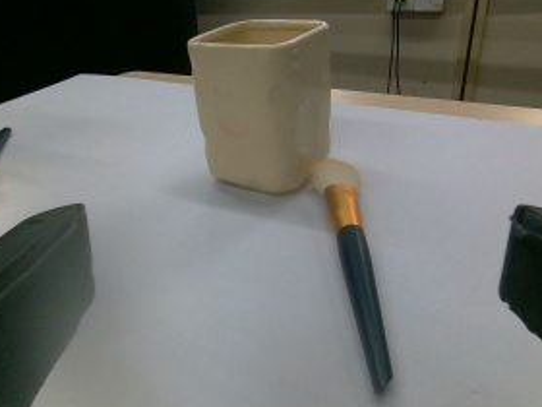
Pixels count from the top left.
<question>I'm curious how wide the cup is. In mm, please. Tell me briefly.</question>
<answer>roughly 97 mm</answer>
<question>What's the distance to the makeup brush seen at 335,177 from the camera position? In mm, please. Tell me briefly.</question>
<answer>It's roughly 291 mm from the lens.</answer>
